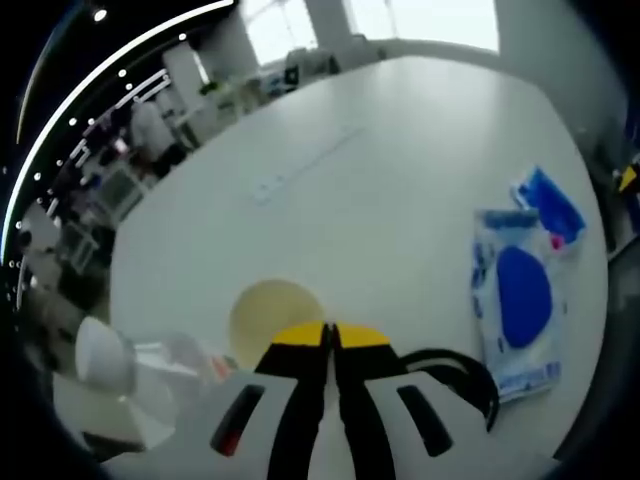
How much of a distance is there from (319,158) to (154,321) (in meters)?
0.41

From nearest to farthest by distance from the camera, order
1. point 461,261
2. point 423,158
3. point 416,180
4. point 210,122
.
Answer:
point 461,261 → point 416,180 → point 423,158 → point 210,122

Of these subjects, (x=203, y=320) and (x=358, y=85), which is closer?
(x=203, y=320)

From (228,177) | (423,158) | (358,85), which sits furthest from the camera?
(358,85)

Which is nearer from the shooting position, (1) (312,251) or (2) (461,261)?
(2) (461,261)

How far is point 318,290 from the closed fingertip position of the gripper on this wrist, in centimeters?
9.6

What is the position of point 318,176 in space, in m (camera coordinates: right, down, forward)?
(-0.015, -0.096, 0.343)

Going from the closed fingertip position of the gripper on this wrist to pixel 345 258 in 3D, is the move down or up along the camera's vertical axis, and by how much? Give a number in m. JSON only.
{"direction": "up", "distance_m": 0.024}

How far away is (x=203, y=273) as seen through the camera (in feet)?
0.90

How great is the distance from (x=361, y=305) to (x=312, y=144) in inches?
13.74

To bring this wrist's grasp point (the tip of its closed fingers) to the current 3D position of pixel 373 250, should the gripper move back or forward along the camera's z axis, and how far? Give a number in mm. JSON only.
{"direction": "forward", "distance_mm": 109}

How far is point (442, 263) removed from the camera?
7.93 inches

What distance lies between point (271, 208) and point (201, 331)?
0.681 ft

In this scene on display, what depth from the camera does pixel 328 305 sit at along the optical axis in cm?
20.6

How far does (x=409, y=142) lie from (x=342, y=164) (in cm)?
13.8

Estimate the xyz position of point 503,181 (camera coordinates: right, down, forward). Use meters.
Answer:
(0.279, -0.085, 0.244)

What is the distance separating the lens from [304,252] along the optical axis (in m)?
0.25

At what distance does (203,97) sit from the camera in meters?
2.28

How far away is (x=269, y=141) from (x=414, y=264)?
18.10 inches

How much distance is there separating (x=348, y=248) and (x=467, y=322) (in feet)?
0.50

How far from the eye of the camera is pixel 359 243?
24.3 cm

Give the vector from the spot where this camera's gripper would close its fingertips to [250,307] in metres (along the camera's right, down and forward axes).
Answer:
(-0.049, -0.002, 0.005)

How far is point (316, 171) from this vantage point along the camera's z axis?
0.35 metres

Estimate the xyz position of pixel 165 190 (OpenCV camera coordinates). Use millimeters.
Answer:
(-530, -145, 535)

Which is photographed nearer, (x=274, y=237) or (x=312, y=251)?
(x=312, y=251)

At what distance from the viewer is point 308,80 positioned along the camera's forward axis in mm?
1761

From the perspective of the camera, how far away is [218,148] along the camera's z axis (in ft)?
1.95
